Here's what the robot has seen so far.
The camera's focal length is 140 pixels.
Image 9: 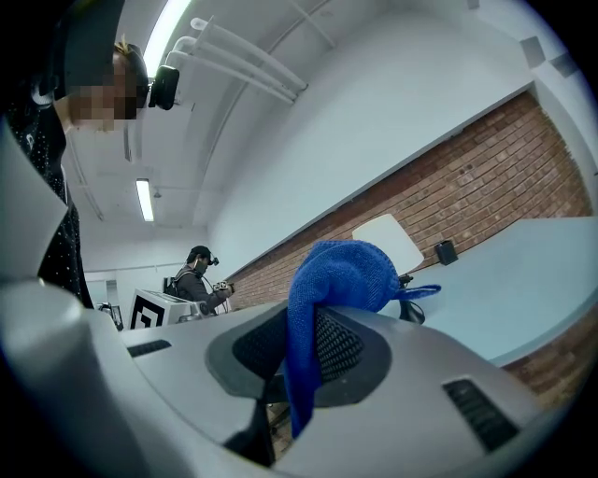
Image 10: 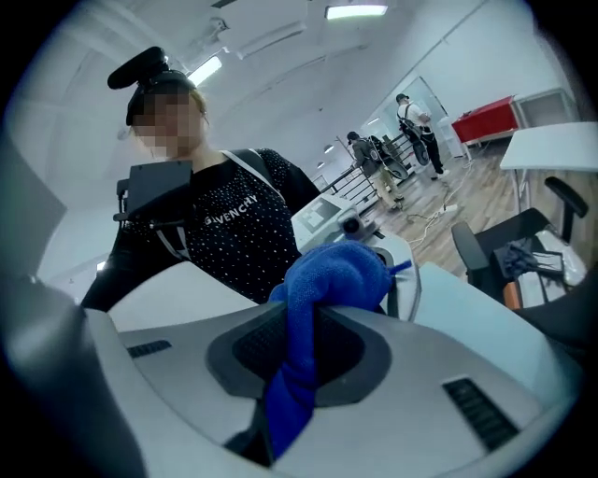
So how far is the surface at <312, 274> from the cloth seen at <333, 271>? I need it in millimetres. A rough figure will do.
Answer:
15
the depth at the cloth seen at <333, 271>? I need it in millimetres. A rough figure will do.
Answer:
96
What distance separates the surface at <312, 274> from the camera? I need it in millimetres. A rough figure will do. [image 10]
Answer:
96
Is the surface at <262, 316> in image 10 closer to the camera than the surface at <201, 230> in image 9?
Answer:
Yep.
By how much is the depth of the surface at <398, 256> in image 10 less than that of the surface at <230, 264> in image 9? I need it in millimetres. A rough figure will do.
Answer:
2420
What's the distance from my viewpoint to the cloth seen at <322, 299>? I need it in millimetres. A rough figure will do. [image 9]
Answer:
94
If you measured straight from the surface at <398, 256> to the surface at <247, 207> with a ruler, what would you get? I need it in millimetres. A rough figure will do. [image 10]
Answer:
283
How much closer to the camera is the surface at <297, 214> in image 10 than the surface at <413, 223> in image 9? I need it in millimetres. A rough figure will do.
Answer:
588
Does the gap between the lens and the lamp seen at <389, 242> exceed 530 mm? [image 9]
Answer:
Nope.
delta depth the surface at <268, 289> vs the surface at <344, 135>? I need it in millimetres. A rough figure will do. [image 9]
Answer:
988
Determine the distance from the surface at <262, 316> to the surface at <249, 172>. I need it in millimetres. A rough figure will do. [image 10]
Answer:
323
